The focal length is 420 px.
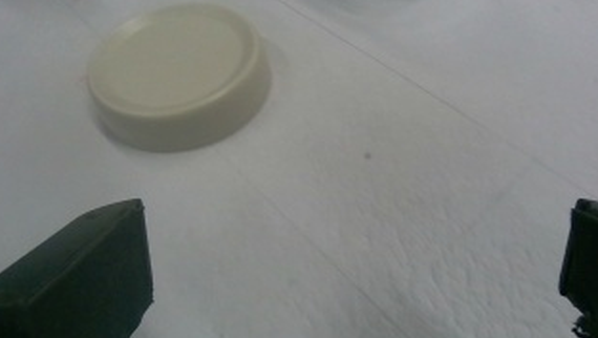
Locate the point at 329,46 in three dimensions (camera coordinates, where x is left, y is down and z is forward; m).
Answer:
(-0.016, -0.065, 0.222)

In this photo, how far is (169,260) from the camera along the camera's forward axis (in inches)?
6.26

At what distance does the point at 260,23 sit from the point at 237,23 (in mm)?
33

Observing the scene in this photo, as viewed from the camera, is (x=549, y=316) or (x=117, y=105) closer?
(x=549, y=316)

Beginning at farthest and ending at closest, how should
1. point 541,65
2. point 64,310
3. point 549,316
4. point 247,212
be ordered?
point 541,65 → point 247,212 → point 549,316 → point 64,310

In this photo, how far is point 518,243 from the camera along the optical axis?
0.493 ft

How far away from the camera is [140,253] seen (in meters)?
0.081

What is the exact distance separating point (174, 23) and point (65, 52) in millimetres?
72

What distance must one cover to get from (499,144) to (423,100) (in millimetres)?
40

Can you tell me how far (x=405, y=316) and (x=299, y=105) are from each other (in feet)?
0.351

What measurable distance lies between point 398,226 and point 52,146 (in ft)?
0.529

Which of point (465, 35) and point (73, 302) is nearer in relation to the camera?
point (73, 302)

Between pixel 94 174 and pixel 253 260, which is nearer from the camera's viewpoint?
pixel 253 260

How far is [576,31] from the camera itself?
0.214 metres

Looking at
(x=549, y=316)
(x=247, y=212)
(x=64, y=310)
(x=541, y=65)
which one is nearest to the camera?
(x=64, y=310)

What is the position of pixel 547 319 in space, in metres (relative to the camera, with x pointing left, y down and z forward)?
(-0.084, 0.051, 0.134)

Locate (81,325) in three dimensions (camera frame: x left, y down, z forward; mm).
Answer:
(34, 24, 65)

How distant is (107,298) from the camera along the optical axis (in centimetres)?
7.1

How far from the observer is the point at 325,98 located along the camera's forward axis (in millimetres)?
201

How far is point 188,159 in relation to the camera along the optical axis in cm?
18.7

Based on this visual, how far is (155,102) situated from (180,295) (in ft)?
0.273

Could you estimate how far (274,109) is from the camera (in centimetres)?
20.0

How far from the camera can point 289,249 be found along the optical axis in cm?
15.7
